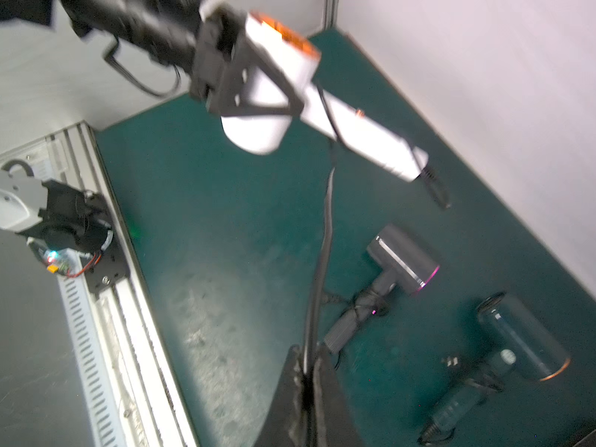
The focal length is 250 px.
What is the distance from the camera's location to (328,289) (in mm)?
493

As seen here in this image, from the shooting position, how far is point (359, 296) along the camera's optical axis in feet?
1.50

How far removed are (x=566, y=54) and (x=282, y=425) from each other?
0.60 metres

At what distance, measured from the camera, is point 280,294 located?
0.49 m

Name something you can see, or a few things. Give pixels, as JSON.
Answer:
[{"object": "cord", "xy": [327, 232]}]

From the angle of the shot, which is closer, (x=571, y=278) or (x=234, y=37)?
(x=234, y=37)

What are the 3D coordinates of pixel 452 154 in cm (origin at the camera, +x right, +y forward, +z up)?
(37.9, 60.5, 15.8)

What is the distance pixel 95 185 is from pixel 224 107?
0.53m

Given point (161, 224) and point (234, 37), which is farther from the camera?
point (161, 224)

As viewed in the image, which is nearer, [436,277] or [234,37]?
[234,37]

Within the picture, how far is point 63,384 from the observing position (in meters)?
0.44

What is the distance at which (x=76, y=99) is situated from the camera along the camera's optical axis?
1.949ft

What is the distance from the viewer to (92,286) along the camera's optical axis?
49.4 centimetres

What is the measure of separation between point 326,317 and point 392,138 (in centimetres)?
32.3

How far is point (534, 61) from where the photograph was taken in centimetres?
41.3

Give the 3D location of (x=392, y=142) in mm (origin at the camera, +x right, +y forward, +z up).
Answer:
(108, 284, 87)

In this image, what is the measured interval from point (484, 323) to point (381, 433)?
24.7 cm

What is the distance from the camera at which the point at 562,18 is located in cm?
36.2
